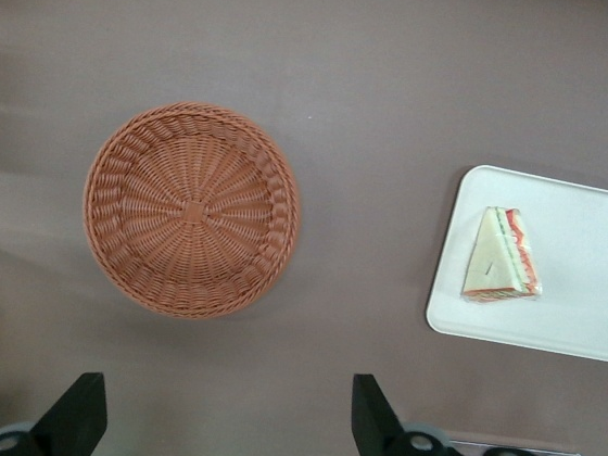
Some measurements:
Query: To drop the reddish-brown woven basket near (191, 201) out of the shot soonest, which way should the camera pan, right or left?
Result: Right
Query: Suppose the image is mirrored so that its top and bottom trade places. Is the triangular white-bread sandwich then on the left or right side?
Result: Right
